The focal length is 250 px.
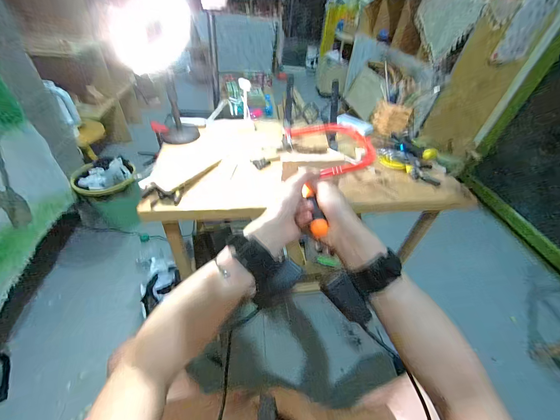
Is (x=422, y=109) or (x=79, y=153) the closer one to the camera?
(x=79, y=153)

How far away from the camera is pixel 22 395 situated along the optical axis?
772 millimetres

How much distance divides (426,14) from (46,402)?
8.101 ft

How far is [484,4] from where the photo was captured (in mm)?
1049

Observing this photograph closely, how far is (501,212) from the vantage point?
1.493 meters

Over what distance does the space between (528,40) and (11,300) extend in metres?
2.336

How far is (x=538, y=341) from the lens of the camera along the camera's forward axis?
3.200ft

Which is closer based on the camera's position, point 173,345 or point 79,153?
point 173,345

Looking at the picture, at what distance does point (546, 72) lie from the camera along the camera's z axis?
119.1 centimetres

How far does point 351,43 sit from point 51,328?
292.2 cm

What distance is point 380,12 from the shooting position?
78.93 inches

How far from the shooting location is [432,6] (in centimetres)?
135.9

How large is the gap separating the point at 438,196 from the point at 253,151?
1.621 feet

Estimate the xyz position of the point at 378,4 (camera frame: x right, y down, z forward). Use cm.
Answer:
(81.3, -169.5, 201.9)

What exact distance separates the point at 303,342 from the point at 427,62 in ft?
5.456

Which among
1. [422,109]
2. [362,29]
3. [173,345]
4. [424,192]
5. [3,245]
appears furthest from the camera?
[362,29]

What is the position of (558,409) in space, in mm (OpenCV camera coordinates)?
(1034, 742, 909)

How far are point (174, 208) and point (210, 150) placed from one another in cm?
25.3

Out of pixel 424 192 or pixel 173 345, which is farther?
pixel 424 192

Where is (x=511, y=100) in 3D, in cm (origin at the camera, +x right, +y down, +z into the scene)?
(124.7, -58.8, 132.1)

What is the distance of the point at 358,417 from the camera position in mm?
531

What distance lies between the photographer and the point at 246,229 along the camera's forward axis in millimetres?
319

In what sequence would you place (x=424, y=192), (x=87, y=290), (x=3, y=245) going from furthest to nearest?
(x=87, y=290), (x=3, y=245), (x=424, y=192)
